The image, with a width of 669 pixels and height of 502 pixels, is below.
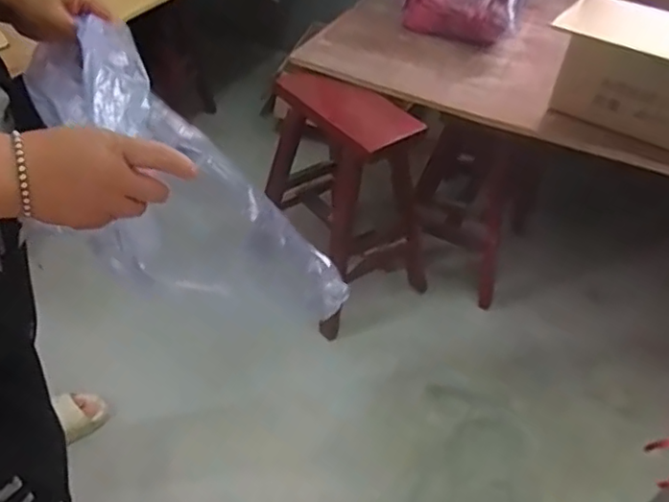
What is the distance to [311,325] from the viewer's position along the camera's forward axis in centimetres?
148.4

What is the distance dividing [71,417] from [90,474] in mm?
126

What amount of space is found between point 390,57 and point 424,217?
388 millimetres

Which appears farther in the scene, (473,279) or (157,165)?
(473,279)

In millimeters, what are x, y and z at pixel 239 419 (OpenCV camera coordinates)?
(-212, 371, 1348)

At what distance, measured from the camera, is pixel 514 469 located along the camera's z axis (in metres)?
1.320

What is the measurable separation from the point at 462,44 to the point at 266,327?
0.823 metres

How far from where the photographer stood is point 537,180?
1.663 metres

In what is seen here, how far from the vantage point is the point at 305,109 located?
1.319m

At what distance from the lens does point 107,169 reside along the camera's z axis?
43.0cm

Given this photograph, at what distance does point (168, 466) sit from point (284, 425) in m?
0.264

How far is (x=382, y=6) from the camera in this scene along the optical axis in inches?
61.47

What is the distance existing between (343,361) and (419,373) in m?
0.184

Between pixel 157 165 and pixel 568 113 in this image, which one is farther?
pixel 568 113

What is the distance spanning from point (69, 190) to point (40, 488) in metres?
0.558

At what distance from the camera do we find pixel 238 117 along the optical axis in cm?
212.1

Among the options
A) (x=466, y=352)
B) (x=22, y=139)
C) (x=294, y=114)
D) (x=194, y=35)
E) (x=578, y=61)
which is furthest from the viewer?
(x=194, y=35)

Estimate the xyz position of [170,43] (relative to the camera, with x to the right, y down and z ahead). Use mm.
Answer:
(-498, -630, 1788)

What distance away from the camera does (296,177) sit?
1.570 m

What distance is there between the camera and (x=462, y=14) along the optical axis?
4.740ft

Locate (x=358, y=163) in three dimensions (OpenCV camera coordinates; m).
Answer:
(0.046, -0.181, 1.265)

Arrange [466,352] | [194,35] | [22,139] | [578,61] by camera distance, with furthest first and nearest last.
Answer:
[194,35] → [466,352] → [578,61] → [22,139]

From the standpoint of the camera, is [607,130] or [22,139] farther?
[607,130]
